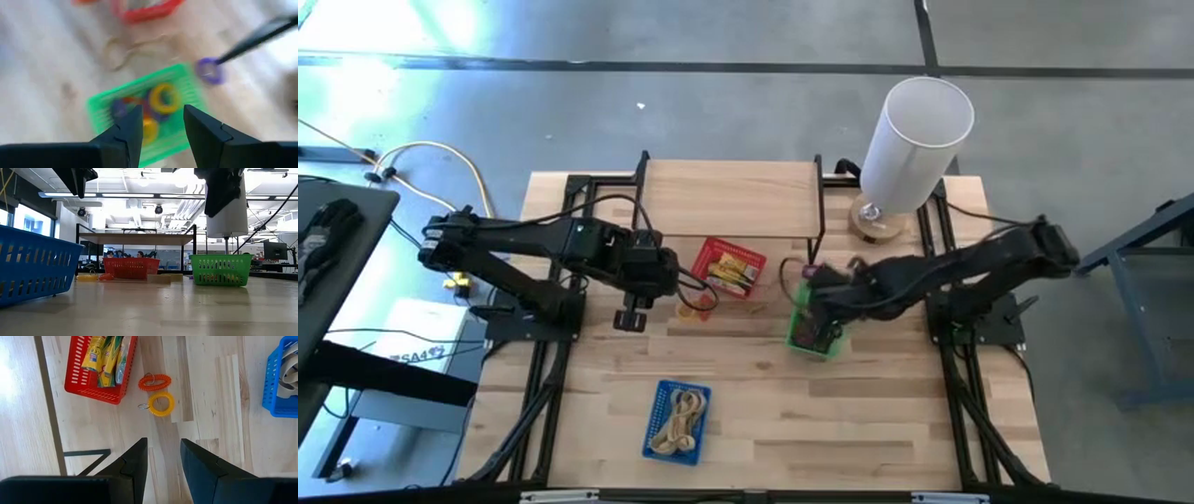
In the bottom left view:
Query: Side offset from my fingertips to the red basket seen at 100,364?
Result: Left: 10.2 centimeters.
Query: Would the hand remain short of the red basket seen at 100,364 following a 40 centimeters forward move along its axis? Return a boolean.
Result: False
